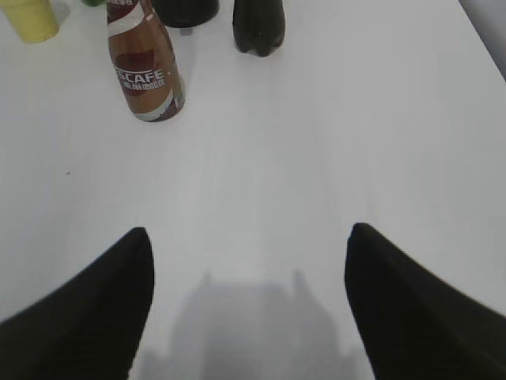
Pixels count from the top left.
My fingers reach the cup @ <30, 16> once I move twenty-four centimetres left, five centimetres up and thirty-seven centimetres forward.
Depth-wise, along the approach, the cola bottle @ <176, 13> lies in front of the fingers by thirty-nine centimetres.
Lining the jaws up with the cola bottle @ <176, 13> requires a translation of eight centimetres left and six centimetres up.
